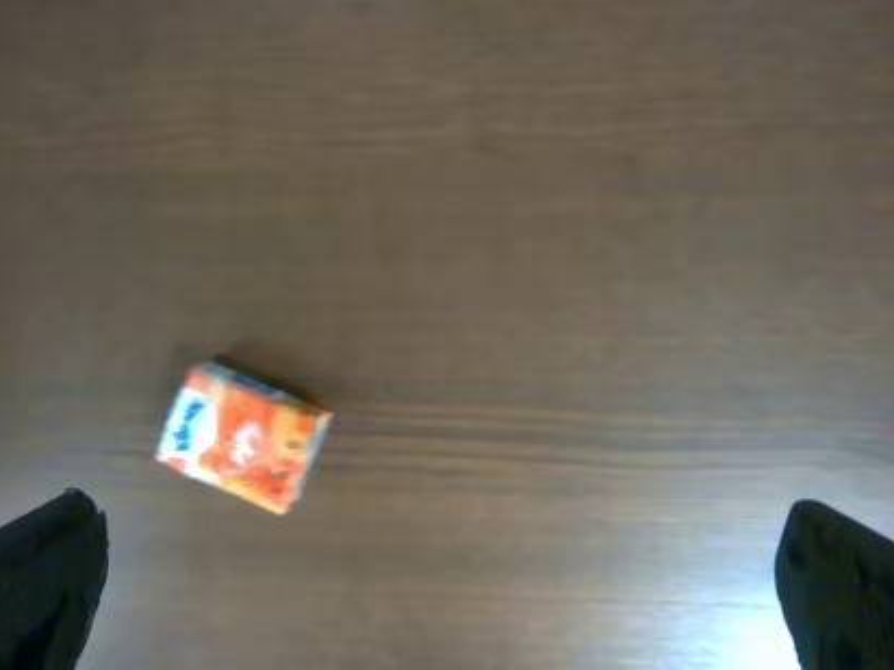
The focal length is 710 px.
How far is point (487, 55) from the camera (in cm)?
37.6
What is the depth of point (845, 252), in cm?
36.0
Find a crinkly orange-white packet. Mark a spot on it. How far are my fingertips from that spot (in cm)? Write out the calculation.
Where the fingertips would meet: at (437, 536), depth ≈ 9.5 cm
Crinkly orange-white packet: at (244, 432), depth ≈ 35.5 cm
Ahead = object depth − fingertip depth = 35.5 − 9.5 = 26.0 cm
Right of the fingertips ≈ -9.8 cm
Down from the fingertips ≈ 4.3 cm
Distance = √(ahead² + right² + down²) = √(26.0² + (-9.8)² + 4.3²) = 28.1 cm
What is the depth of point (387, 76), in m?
0.38
